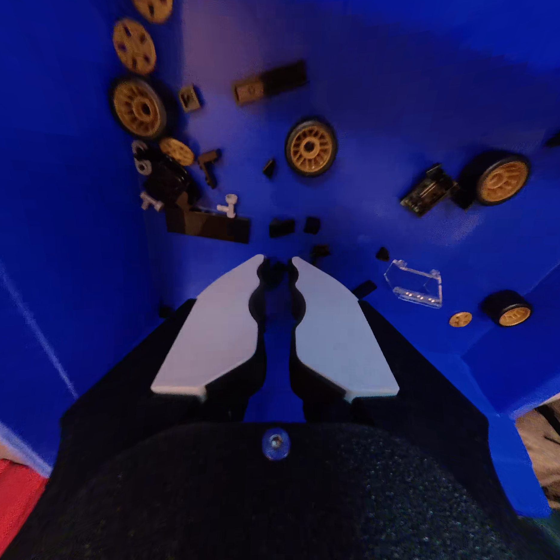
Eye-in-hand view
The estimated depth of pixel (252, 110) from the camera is 0.110 m.
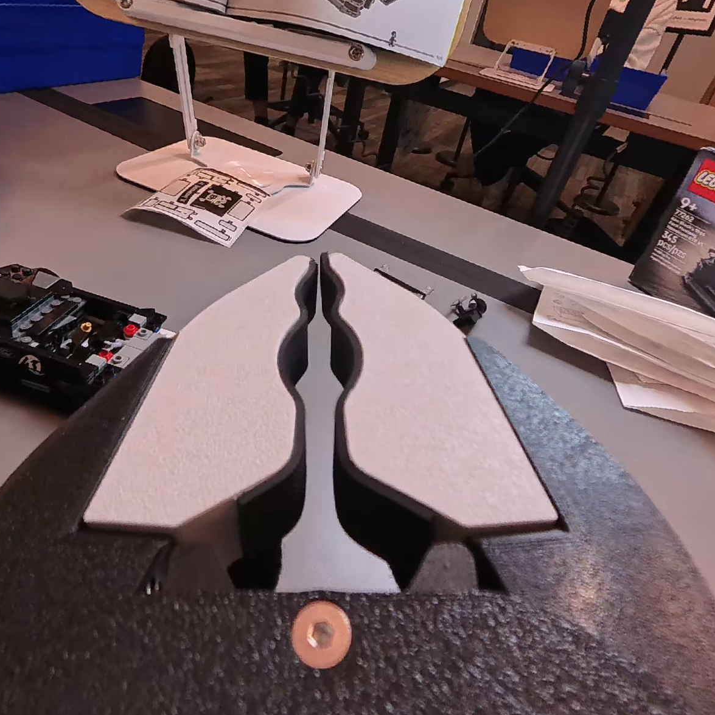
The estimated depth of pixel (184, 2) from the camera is 0.341 m.
